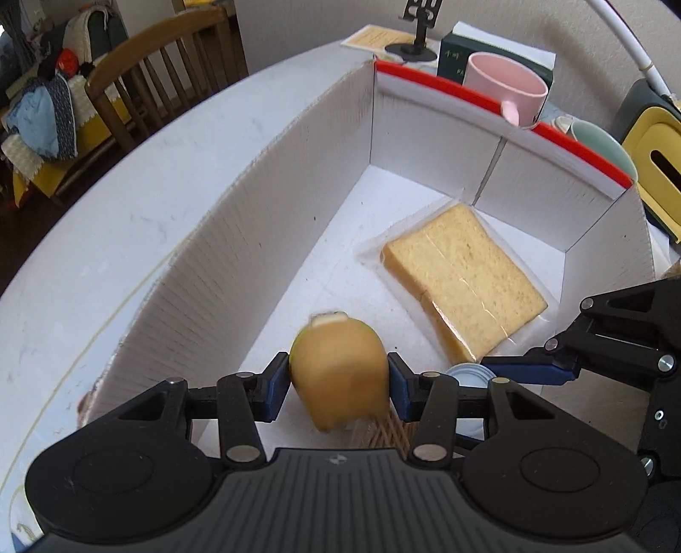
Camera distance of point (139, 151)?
305 mm

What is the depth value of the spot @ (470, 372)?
161 mm

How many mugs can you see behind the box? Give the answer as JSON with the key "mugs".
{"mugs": 2}

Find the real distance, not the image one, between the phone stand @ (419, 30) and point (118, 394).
546 mm

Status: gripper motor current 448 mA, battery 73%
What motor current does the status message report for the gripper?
448 mA

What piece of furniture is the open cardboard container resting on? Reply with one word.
Table

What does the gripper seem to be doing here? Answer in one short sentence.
It is holding a rounded yellowish-brown object over a white box, either picking it up or putting it in.

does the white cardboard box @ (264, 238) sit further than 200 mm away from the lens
no

